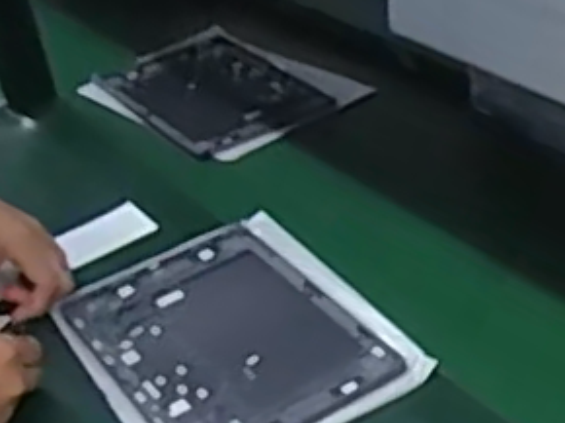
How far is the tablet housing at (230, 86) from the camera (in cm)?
120.7
